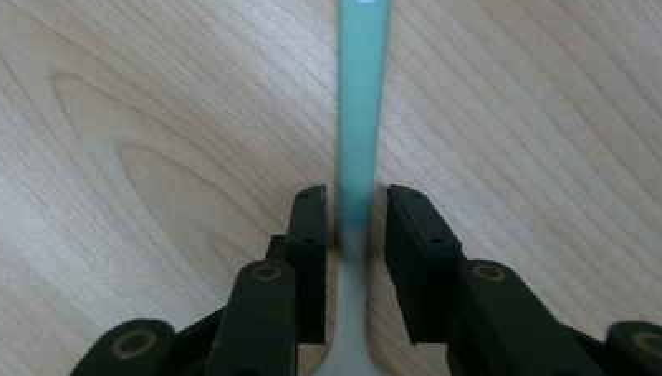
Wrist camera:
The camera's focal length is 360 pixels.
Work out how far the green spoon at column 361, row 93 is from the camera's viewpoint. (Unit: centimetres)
~10.7 cm
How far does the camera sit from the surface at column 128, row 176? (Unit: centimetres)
~11.1 cm
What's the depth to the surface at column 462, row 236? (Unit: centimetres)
~11.6 cm
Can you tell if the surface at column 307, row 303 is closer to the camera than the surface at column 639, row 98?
yes
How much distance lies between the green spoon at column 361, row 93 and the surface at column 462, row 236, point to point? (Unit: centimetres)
~5.5 cm
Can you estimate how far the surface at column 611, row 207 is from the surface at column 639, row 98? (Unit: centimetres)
~3.5 cm
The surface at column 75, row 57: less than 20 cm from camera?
yes
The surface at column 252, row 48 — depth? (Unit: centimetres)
~11.0 cm
